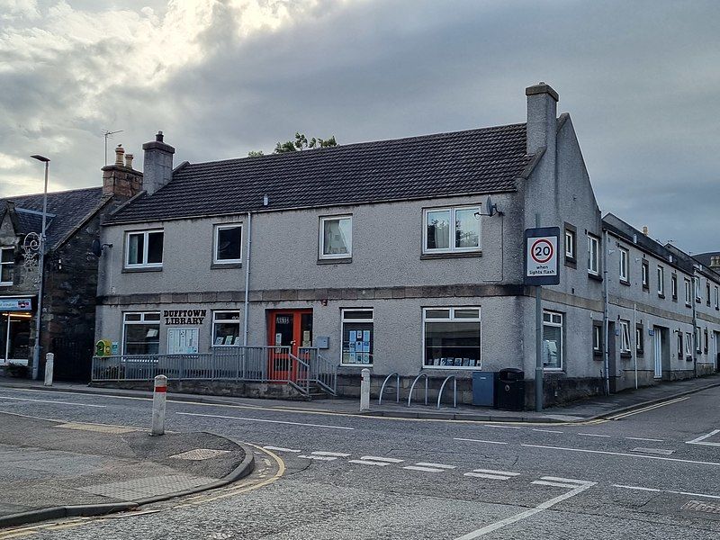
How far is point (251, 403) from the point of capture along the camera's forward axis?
2177cm

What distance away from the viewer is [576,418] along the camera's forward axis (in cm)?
1966

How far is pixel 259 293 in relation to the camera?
2642cm

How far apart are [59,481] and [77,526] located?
2364mm

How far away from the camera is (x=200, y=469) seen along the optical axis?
37.3 ft

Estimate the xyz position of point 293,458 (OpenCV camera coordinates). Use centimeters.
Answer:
(-104, 297, 1256)

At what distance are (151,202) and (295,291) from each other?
8.20 meters

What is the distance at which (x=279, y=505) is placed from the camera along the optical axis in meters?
8.93

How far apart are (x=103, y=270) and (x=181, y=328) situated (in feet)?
14.8

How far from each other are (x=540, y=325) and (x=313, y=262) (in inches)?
301

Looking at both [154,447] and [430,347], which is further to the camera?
[430,347]

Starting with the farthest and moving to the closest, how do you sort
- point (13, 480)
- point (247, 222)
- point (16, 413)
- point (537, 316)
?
point (247, 222)
point (537, 316)
point (16, 413)
point (13, 480)

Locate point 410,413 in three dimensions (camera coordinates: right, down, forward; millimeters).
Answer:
(1240, 3502, 19453)

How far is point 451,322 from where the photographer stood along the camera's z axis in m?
23.3

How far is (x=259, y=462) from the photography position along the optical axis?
40.2ft

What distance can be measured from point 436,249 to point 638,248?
1436cm

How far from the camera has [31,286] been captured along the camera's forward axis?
31766 millimetres

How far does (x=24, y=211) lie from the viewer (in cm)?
3369

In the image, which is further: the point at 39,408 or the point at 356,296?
the point at 356,296

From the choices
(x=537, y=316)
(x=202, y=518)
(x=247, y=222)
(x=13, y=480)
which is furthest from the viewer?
(x=247, y=222)

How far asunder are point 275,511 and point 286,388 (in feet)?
48.9

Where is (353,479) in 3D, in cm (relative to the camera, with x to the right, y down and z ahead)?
(-9, 281, 1071)

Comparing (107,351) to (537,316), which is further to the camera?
(107,351)
